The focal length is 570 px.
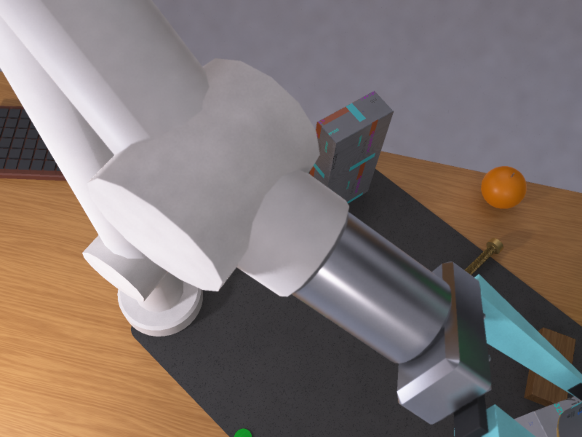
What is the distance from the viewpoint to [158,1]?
2086mm

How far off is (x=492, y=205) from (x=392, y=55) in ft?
4.192

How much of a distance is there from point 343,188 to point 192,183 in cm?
56.4

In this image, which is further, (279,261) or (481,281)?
(481,281)

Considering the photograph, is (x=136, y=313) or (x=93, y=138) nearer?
(x=93, y=138)

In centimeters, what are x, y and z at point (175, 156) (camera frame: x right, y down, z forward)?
(-5.3, -2.9, 26.1)

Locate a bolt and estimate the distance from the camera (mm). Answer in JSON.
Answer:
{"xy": [486, 254], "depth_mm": 822}

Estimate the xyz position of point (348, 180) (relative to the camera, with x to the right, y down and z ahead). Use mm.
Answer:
(81, -54, 797)

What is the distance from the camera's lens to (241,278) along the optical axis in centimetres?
80.5

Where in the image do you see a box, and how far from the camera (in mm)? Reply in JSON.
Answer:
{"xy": [351, 146], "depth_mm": 714}

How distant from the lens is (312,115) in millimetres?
1874

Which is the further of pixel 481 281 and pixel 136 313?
pixel 136 313

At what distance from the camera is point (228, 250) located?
0.269 metres

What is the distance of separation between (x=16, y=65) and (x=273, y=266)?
206 mm

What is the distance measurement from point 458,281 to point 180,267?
6.48 inches

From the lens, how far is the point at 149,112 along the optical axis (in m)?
0.266

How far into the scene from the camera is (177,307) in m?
0.744

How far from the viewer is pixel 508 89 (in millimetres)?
1966

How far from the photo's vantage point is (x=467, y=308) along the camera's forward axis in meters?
0.326
